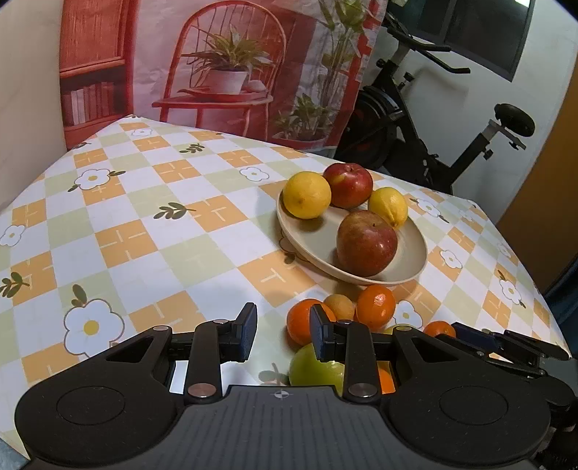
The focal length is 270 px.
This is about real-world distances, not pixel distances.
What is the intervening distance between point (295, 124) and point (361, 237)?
98.9cm

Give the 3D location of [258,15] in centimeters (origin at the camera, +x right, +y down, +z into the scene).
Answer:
(-9.2, -70.5, 66.3)

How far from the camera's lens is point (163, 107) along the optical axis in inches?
27.68

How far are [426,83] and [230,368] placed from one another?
1648 millimetres

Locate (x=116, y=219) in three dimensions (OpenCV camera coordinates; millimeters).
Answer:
(-188, -18, 257)

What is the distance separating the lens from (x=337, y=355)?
0.10 meters

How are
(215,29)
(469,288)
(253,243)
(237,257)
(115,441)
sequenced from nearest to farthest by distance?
(115,441)
(237,257)
(253,243)
(469,288)
(215,29)

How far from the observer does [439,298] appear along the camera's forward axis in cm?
28.7

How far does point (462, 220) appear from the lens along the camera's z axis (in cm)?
47.4

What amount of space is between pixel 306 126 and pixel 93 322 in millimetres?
1160

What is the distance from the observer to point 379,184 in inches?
19.12

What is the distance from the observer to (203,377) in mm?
65

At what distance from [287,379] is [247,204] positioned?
214 mm

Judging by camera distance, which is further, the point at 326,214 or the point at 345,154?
the point at 345,154

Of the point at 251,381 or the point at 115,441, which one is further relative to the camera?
the point at 251,381

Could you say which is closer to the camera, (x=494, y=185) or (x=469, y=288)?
(x=469, y=288)

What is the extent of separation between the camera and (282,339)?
0.21 meters

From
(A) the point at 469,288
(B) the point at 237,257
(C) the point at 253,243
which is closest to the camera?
(B) the point at 237,257

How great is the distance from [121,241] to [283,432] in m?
0.26

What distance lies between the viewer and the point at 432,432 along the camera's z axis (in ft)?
0.13

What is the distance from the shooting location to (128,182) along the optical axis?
1.018ft

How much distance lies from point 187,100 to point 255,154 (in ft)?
1.59

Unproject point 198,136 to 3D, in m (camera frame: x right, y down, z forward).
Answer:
(-0.164, -0.181, 0.457)
